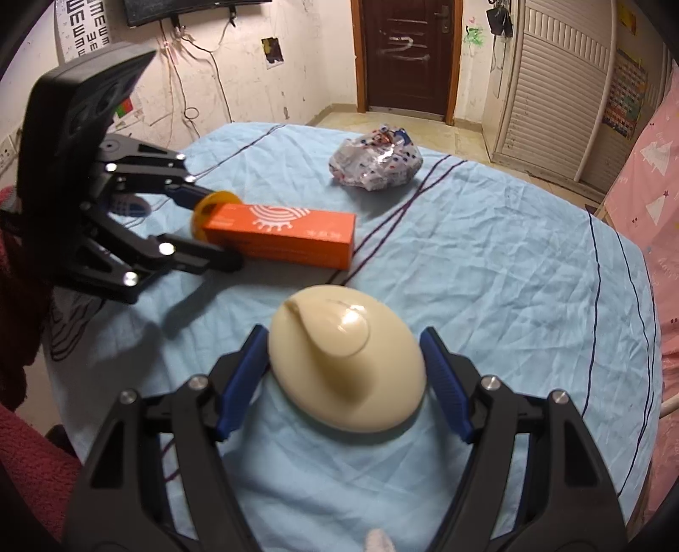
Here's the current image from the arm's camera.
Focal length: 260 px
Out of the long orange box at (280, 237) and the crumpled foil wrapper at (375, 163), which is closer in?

The long orange box

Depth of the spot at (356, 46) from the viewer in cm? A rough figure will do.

167 centimeters

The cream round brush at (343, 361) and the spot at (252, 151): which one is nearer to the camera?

The cream round brush at (343, 361)

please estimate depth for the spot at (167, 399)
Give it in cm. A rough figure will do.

7 centimeters

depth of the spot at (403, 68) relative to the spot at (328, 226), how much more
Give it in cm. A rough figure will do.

161 centimeters

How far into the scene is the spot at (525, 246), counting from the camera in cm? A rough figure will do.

15 centimeters

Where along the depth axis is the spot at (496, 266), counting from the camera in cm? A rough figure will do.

15 centimeters

